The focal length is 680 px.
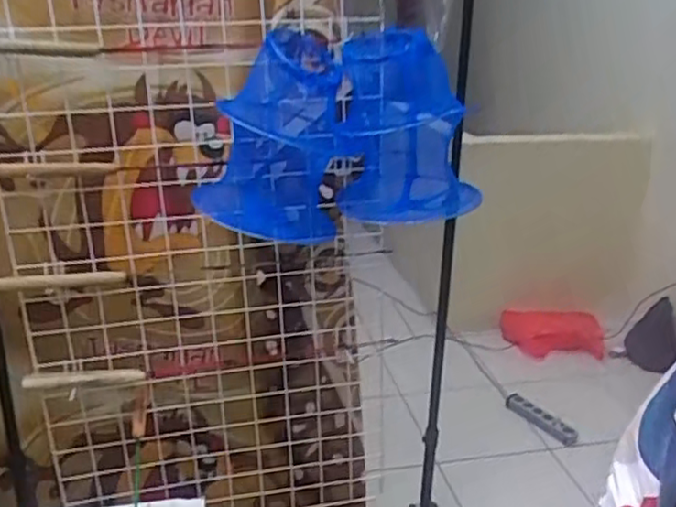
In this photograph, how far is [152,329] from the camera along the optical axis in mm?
1218

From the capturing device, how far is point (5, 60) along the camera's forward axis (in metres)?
0.94

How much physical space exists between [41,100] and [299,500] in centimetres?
87.0

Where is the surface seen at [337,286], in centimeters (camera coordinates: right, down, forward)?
(-0.1, 6.1, 124.9)

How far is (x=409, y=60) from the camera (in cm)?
97.9

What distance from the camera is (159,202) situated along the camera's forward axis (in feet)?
3.65

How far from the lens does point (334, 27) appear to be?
104.2cm

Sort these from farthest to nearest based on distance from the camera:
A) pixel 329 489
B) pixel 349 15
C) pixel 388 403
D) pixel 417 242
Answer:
pixel 388 403
pixel 329 489
pixel 417 242
pixel 349 15

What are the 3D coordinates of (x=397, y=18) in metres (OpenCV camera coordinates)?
(0.090, -0.356, 1.036)

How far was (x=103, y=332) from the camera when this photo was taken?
3.875 feet

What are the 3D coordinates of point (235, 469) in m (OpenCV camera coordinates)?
(-0.193, 0.407, 1.290)

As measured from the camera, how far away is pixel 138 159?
107.6cm

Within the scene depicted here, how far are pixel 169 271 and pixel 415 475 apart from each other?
50.09 inches

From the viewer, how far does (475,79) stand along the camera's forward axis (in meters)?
1.22

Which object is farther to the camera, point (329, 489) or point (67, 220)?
point (329, 489)

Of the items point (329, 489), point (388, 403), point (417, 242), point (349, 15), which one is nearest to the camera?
point (349, 15)

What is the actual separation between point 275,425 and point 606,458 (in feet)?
4.73

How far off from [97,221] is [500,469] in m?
1.48

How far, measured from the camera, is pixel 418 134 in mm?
1034

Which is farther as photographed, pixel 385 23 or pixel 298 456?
pixel 298 456

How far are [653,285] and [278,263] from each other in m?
1.94

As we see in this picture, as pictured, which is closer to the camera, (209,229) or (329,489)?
(209,229)

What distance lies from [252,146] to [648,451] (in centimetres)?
82.9
